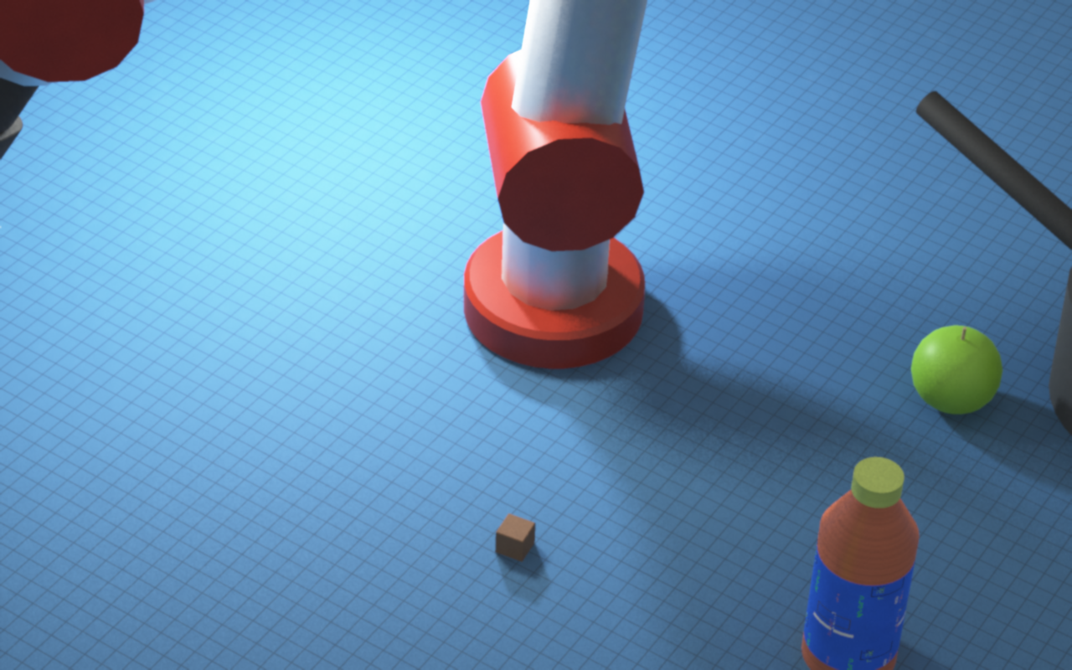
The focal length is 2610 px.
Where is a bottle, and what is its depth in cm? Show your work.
Location: (862, 574)
Endpoints: (815, 558), (912, 573)
Size in the image = √((912 − 815)² + (573 − 558)²) = 98 px
Real size ≈ 5.9 cm
Depth = focal length × real size ÷ size in the image = 2610 × 5.9 ÷ 98 = 157.1 cm
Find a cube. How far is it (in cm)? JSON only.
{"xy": [515, 537], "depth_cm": 169.5}
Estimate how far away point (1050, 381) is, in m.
1.839
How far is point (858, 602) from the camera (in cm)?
158.2
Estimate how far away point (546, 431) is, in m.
1.797
